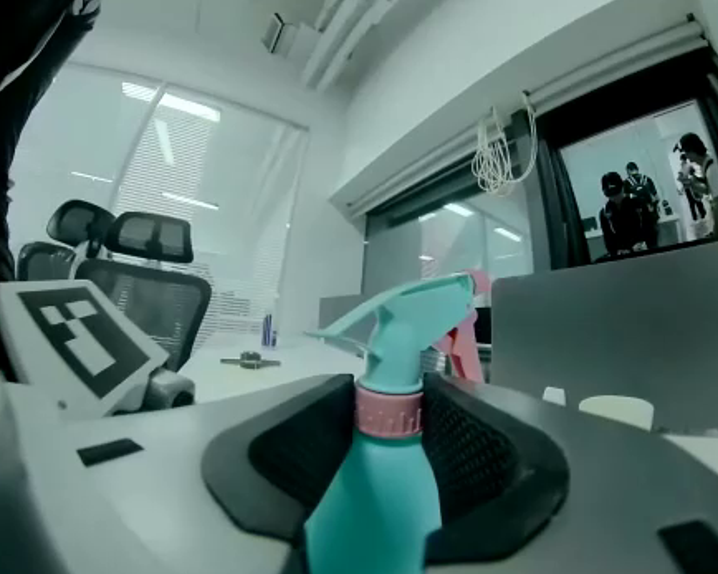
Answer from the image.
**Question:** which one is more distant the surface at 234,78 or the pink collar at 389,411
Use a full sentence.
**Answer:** Comparing how far the surface at 234,78 and the pink collar at 389,411 are from the camera, the farther is the surface at 234,78.

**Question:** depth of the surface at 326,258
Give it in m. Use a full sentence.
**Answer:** In this image, the depth of the surface at 326,258 is roughly 1.85 meters.

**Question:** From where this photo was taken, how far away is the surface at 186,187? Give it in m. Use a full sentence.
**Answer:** From where the picture was taken, the surface at 186,187 is about 1.43 meters away.

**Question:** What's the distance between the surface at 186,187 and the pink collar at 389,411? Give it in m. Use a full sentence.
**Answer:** As the crow flies, the surface at 186,187 to the pink collar at 389,411 is 1.89 meters.

